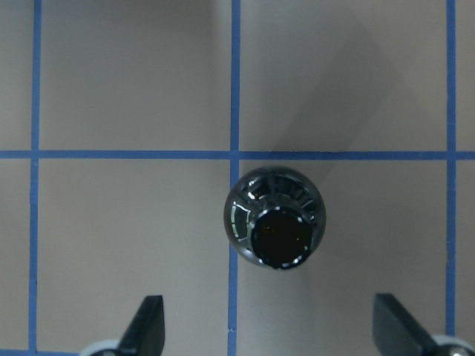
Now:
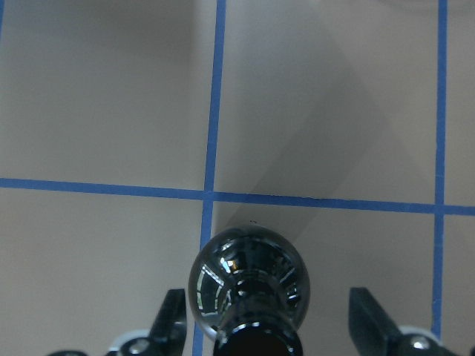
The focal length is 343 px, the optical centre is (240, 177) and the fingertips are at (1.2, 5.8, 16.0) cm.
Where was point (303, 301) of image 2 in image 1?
[319, 227]
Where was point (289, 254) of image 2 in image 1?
[308, 187]
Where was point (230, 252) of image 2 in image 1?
[255, 185]
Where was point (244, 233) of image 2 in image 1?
[268, 171]
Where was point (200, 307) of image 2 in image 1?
[235, 235]
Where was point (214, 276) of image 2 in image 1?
[244, 207]
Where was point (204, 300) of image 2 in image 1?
[238, 229]
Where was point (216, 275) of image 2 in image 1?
[245, 206]
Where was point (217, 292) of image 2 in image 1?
[247, 218]
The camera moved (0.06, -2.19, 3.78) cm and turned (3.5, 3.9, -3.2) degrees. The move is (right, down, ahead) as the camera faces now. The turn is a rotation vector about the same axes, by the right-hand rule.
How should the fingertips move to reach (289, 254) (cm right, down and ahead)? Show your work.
Match in image 1: (308, 187)
Lens distortion: small
Corrected for the turn = (308, 187) rotated by (-3.5, -3.9, 3.2) degrees = (283, 211)
Shift in y = 211 − 254 = -43 px
Pixels from centre = 211 − 177 = 34 px
Depth = (focal length × move down − pixels from centre × move ahead) ÷ shift = (343 × (-2.19) − 34 × 3.78) ÷ (-43) = (-751.17 − 128.52) ÷ (-43) = -879.69 ÷ (-43) = 20.5 cm
Right of the camera = (x − centre x) × depth ÷ focal length = (289 − 240) × 20.5 ÷ 343 = 2.9 cm
Down from the camera = (y − centre y) × depth ÷ focal length = (254 − 177) × 20.5 ÷ 343 = 4.6 cm
From the fingertips = (right, down, depth) − fingertips = (2.9, 4.6, 20.5) − (1.2, 5.8, 16.0) = (1.7, -1.2, 4.5) cm
Would the fingertips close on that exact spot? no
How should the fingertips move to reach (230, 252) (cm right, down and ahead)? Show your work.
Match in image 1: (255, 185)
Lens distortion: small
Corrected for the turn = (255, 185) rotated by (-3.5, -3.9, 3.2) degrees = (231, 206)
Shift in y = 206 − 252 = -46 px
Pixels from centre = 206 − 177 = 29 px
Depth = (focal length × move down − pixels from centre × move ahead) ÷ shift = (343 × (-2.19) − 29 × 3.78) ÷ (-46) = (-751.17 − 109.62) ÷ (-46) = -860.79 ÷ (-46) = 18.7 cm
Right of the camera = (x − centre x) × depth ÷ focal length = (230 − 240) × 18.7 ÷ 343 = -0.5 cm
Down from the camera = (y − centre y) × depth ÷ focal length = (252 − 177) × 18.7 ÷ 343 = 4.1 cm
From the fingertips = (right, down, depth) − fingertips = (-0.5, 4.1, 18.7) − (1.2, 5.8, 16.0) = (-1.7, -1.7, 2.7) cm
Would the fingertips close on that exact spot? no
